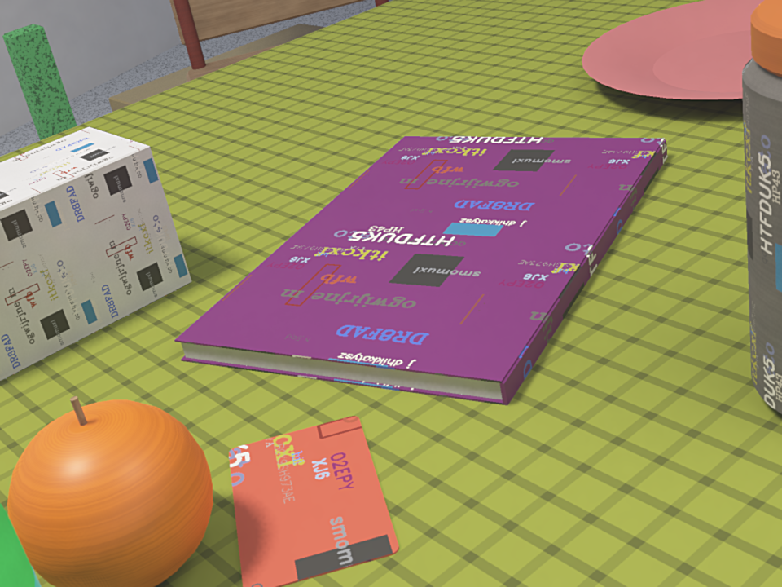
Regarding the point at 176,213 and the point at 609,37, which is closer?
the point at 176,213

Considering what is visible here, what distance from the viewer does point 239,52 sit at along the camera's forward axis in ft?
10.11

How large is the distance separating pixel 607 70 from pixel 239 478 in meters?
0.42

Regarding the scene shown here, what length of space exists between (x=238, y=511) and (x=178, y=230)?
11.10 inches

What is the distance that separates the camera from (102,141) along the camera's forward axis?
559 millimetres

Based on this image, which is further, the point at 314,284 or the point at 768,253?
the point at 314,284

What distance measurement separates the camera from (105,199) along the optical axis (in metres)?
0.53

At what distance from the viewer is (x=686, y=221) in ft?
1.75

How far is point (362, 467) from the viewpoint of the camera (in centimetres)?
40.6

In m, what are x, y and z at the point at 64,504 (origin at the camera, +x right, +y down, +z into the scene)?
(-0.101, 0.066, 0.335)

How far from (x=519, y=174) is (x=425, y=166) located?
0.06 m

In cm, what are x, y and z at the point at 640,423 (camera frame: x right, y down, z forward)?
(9.3, 4.8, 40.0)

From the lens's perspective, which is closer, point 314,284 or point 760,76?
point 760,76

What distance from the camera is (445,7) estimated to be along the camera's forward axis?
38.75 inches

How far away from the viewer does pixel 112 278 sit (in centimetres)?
54.4

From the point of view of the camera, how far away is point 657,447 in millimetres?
386

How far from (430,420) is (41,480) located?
15.3 cm
